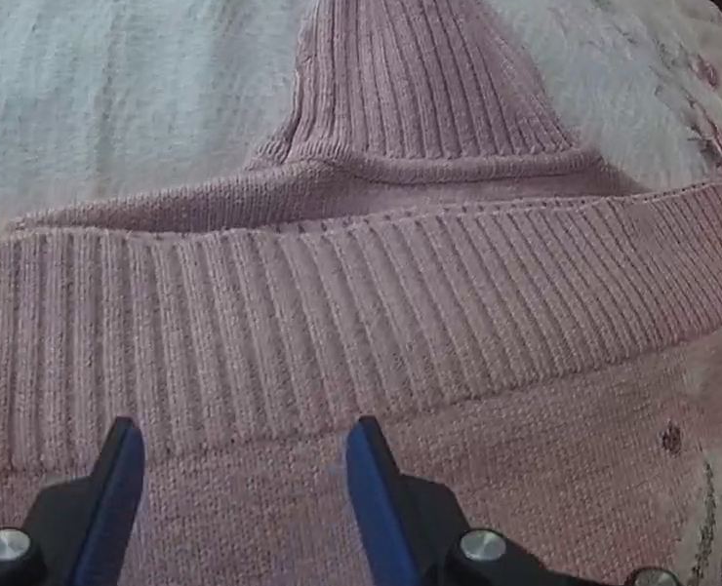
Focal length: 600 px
Q1. Any ribbed collar in view? Return a boolean.
A1. True

Q2. does the surface at (604, 152) sit further than 0.6 m away from the lens
Return a boolean.
A2. False

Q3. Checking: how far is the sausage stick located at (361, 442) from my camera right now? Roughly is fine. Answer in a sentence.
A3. I'd need a view that shows the sausage stick, and this one doesn't.

Q4. floral bedspread visible? Return a boolean.
A4. True

Q5. Is the pink knit sweater located at (533, 458) more than 0.4 m from where the picture was taken? Return a boolean.
A5. False

